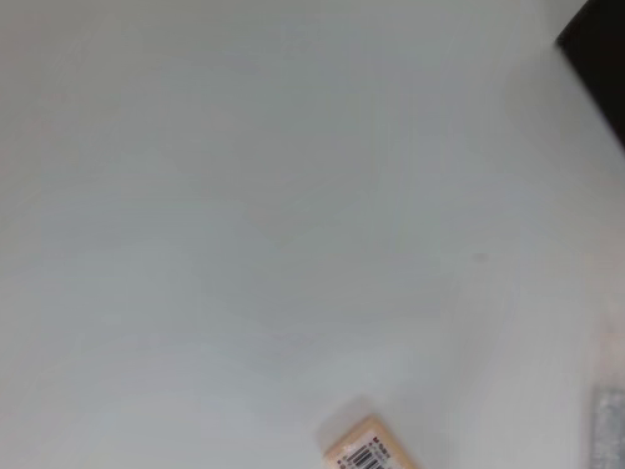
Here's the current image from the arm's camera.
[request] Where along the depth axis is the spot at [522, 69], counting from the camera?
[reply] 11.2 inches
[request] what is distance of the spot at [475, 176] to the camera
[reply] 10.9 inches
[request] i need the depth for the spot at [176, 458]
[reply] 10.1 inches
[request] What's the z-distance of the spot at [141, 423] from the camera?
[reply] 10.2 inches
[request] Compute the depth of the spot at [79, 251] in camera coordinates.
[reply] 10.6 inches
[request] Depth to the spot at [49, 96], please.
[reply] 11.0 inches
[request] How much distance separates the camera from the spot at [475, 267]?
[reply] 10.7 inches
